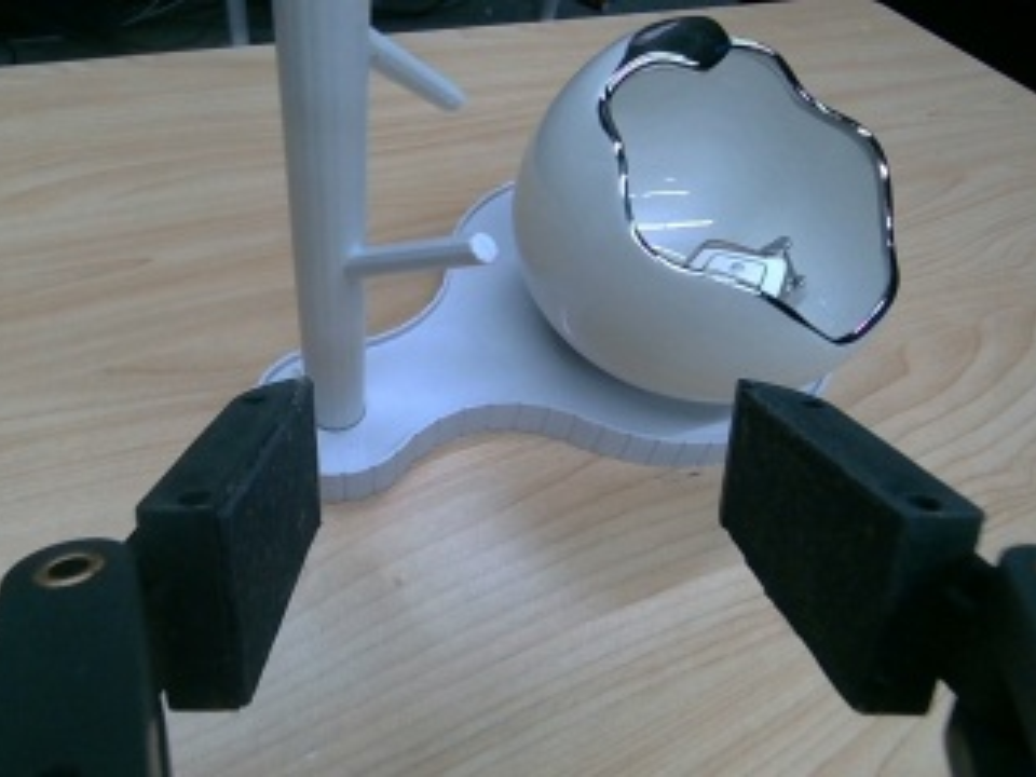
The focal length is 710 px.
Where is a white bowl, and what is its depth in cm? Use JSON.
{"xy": [707, 225], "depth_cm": 28.0}
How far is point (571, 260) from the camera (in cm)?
21.5
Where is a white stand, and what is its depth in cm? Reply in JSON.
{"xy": [474, 367], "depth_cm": 26.2}
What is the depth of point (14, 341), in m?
0.261
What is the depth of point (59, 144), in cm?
33.9
